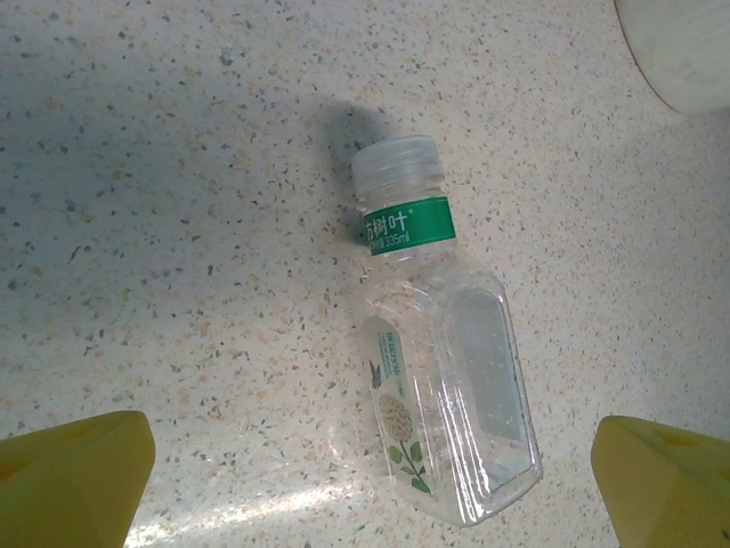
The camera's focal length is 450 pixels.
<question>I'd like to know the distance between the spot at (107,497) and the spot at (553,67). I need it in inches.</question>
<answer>Straight-line distance, the spot at (107,497) to the spot at (553,67): 13.9 in.</answer>
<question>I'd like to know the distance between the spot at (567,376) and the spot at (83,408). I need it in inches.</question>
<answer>Straight-line distance, the spot at (567,376) to the spot at (83,408): 11.2 in.</answer>
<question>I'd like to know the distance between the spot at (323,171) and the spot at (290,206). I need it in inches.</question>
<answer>Straight-line distance, the spot at (323,171) to the spot at (290,206): 1.0 in.</answer>
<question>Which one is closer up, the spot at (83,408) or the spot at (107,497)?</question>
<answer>Looking at the spot at (83,408) and the spot at (107,497), the camera sits closer to the spot at (107,497).</answer>
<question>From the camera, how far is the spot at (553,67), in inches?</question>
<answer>The scene depth at the spot at (553,67) is 12.5 in.</answer>
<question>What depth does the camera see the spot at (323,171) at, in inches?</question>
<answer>Judging by eye, the spot at (323,171) is 8.5 in from the camera.</answer>
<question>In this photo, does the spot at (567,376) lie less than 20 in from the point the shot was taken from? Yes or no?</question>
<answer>yes</answer>
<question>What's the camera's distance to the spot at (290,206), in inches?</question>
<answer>The image puts the spot at (290,206) at a depth of 8.1 in.</answer>
